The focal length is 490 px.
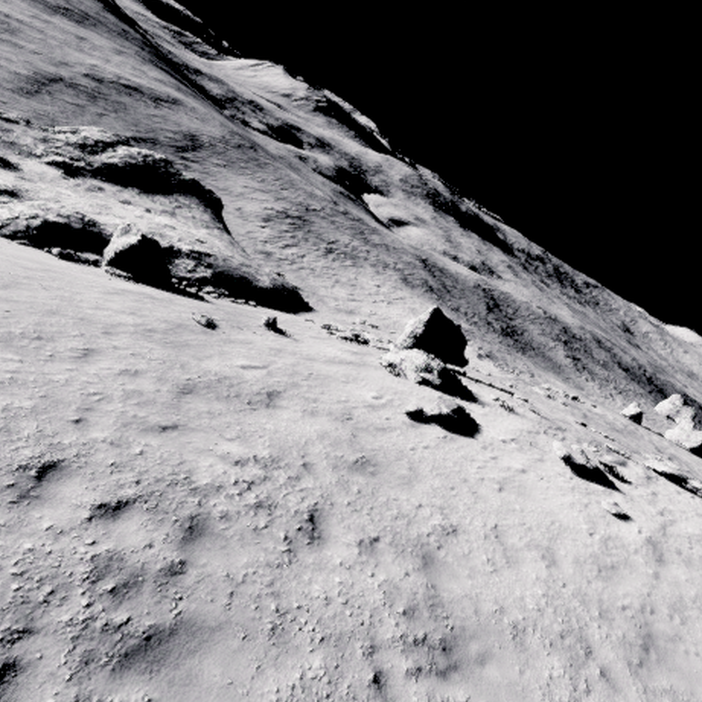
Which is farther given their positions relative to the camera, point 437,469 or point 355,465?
point 437,469

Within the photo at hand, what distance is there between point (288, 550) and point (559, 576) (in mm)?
5604

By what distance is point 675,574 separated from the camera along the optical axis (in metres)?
11.0

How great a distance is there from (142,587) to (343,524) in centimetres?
363

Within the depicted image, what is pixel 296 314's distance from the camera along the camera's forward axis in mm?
29869

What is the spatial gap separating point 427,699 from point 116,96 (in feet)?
276

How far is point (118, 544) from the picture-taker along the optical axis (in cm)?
599

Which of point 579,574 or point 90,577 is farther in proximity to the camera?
point 579,574

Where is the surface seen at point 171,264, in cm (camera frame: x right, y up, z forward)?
(-924, 442, 2452)

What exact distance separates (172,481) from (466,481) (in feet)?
22.9

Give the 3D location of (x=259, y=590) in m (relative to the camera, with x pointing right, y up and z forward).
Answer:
(-1.24, -3.21, 6.44)

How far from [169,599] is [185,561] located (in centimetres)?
61

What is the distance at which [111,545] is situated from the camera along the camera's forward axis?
5.93 m

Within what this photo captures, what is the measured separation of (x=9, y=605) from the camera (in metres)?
4.77

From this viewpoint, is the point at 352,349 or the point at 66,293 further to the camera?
the point at 352,349

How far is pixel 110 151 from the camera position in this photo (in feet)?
127

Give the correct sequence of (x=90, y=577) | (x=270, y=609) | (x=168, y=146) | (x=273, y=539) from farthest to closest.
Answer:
(x=168, y=146) > (x=273, y=539) > (x=270, y=609) > (x=90, y=577)

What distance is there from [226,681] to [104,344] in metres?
7.85

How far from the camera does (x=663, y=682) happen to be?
8171 millimetres

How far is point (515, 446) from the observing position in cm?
1432

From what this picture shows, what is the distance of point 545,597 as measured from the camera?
29.3ft

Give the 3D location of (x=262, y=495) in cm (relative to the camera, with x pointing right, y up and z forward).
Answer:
(-151, -245, 816)

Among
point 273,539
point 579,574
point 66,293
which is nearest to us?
point 273,539
